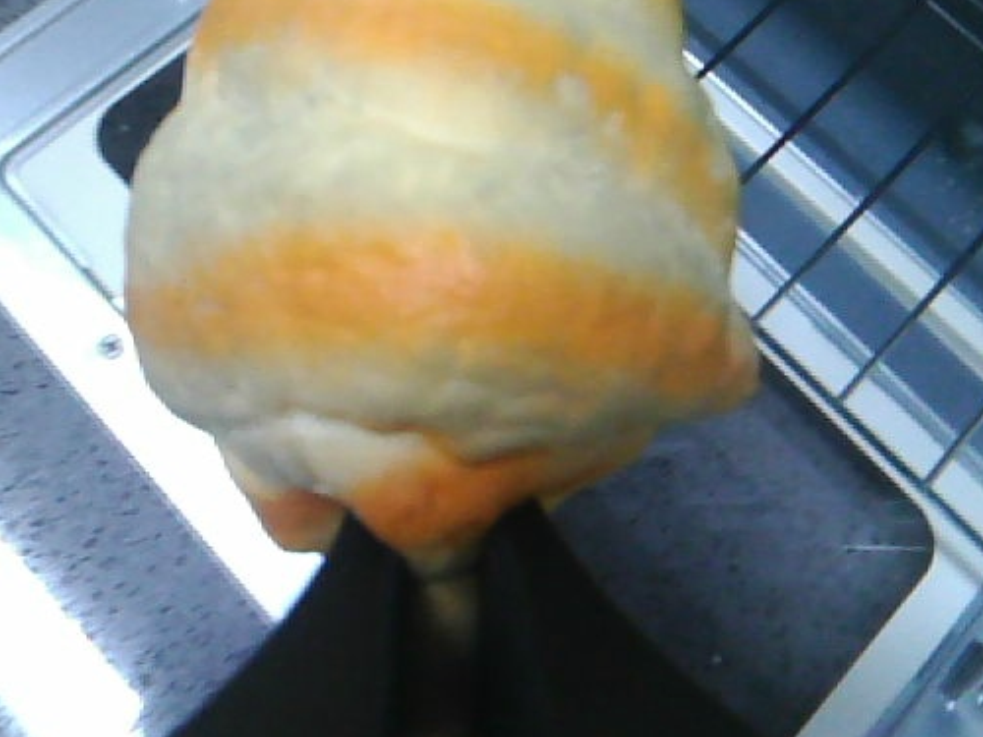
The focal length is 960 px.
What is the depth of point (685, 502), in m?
0.254
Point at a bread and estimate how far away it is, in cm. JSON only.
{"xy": [431, 225], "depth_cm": 9.1}
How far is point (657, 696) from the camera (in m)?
0.069
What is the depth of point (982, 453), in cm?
24.6
